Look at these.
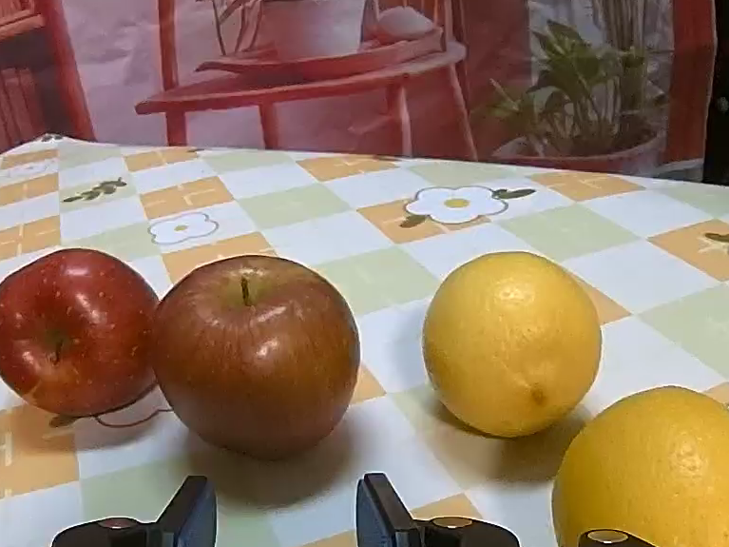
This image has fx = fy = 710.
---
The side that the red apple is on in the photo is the left.
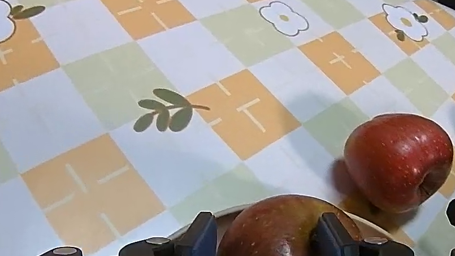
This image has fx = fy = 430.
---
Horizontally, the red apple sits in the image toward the right.
